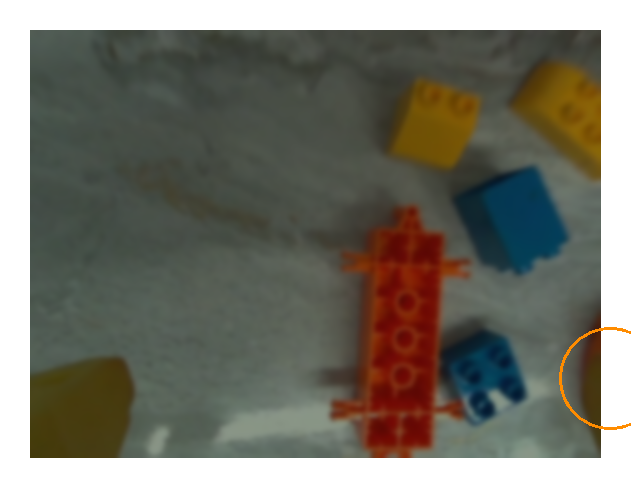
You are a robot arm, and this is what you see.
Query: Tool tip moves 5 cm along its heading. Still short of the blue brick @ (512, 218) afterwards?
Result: Yes
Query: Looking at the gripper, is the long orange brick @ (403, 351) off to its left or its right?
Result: Right
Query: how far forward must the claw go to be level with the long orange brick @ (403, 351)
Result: Around 9 cm
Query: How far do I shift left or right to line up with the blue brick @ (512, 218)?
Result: Right 7 cm
